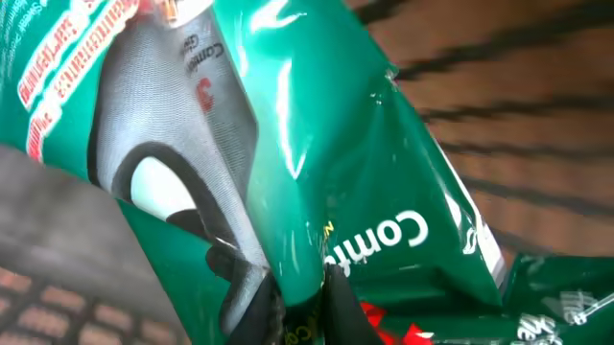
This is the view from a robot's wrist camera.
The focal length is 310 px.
<question>hey which is further back, point [30, 212] or point [547, 211]</question>
<answer>Point [547, 211] is farther.</answer>
<question>From the camera, how far is point [34, 312]?</question>
<answer>Roughly 19.4 cm.</answer>
<question>At what distance from the camera does point [157, 322] appear?</question>
<answer>About 23.8 cm.</answer>
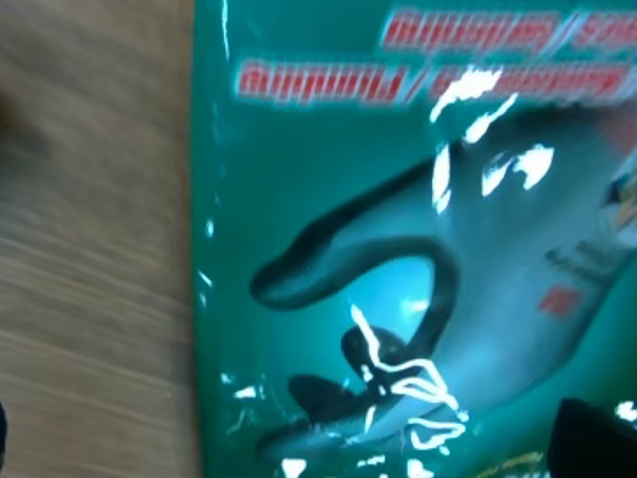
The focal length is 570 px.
<question>From the camera, how far is the green pack seen at [475, 217]?</question>
<answer>Roughly 12.6 cm.</answer>
<question>At what distance from the camera does point [342, 284] appear?</question>
<answer>About 13.3 cm.</answer>
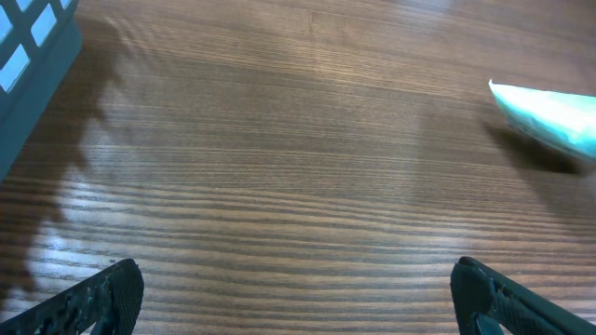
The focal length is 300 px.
<question>From the camera, how far is point [484, 94]?</question>
<answer>Roughly 32.9 cm.</answer>
<question>At what distance from the camera does the packet seen at [551, 117] appear?</question>
<answer>About 24.4 cm.</answer>
